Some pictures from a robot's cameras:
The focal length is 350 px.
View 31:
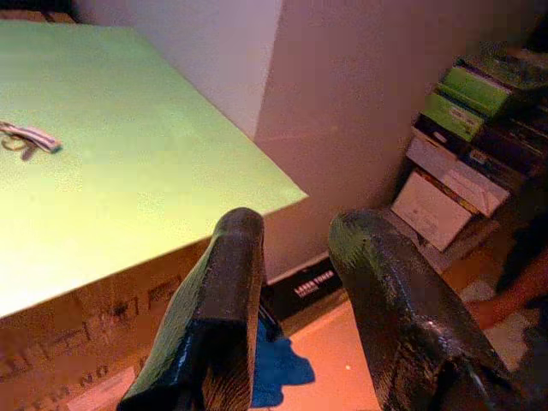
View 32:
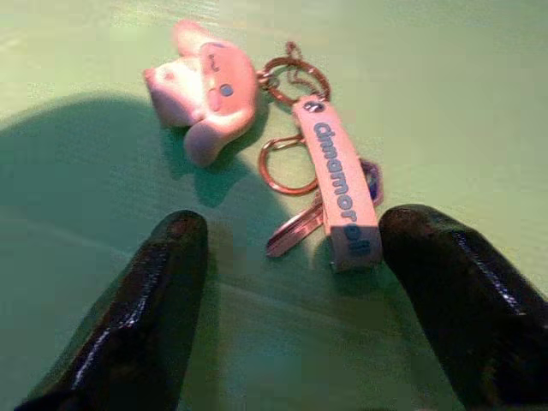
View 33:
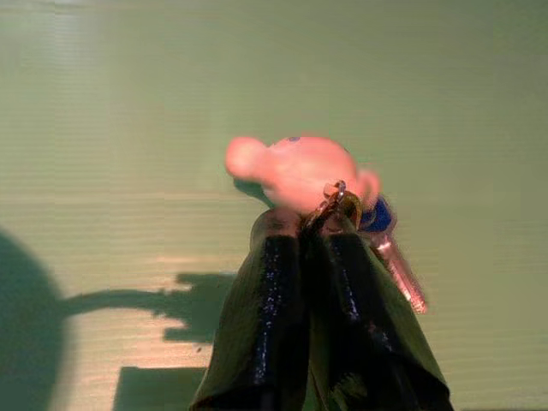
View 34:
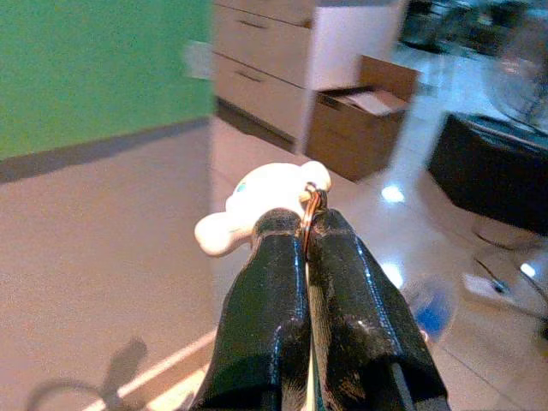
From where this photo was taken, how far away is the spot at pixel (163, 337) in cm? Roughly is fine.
70
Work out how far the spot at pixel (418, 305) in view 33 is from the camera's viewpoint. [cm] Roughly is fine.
11
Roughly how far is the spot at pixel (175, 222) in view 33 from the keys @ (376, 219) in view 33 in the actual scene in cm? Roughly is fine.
7
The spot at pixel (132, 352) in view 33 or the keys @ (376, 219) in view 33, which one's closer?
spot at pixel (132, 352) in view 33
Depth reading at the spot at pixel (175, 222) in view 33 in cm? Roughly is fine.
12
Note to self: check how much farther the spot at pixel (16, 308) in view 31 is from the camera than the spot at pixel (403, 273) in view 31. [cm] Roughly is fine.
19
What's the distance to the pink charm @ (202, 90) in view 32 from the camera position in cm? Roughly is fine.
11
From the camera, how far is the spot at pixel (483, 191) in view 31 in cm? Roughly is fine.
72
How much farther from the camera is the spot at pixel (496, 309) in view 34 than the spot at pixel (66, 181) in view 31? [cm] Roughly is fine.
61
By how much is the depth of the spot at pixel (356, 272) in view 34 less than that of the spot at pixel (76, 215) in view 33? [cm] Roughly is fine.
5
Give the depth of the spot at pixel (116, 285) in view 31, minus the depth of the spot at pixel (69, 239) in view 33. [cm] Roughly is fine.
20
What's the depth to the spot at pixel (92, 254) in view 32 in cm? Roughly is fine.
10
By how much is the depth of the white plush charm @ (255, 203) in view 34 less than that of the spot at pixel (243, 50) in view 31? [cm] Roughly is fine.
35
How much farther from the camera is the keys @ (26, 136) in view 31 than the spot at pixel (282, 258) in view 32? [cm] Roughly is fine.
28
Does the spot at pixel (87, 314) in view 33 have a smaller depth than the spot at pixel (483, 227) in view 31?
yes
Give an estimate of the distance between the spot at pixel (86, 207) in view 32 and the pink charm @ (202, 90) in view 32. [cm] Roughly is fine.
5
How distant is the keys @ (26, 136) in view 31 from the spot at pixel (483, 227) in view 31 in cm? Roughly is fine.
94
